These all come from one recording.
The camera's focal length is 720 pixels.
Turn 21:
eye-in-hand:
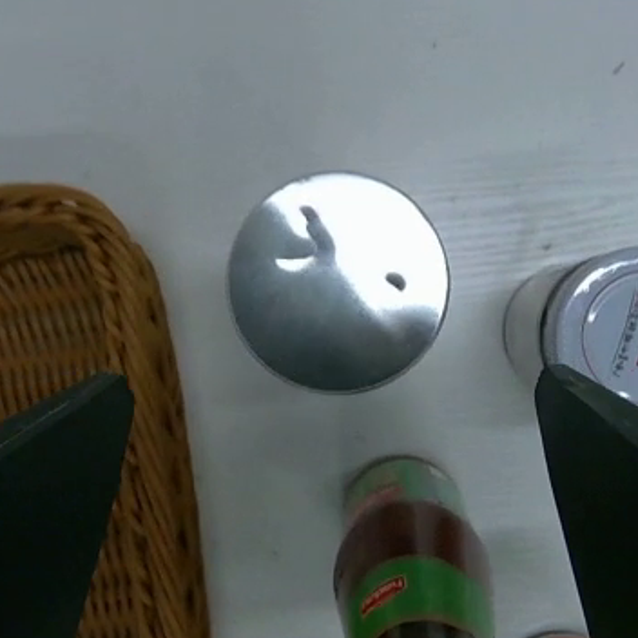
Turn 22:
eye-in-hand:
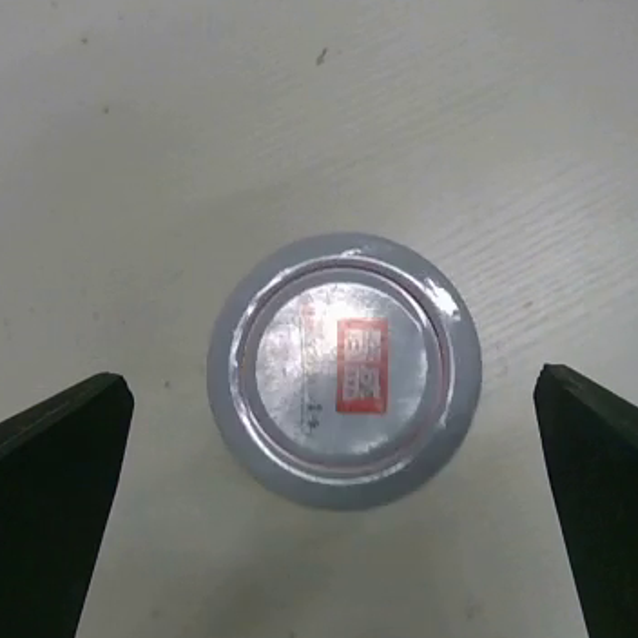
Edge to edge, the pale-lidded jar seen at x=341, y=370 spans 6.0 centimeters.
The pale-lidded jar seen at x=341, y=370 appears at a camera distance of 15.5 centimeters.
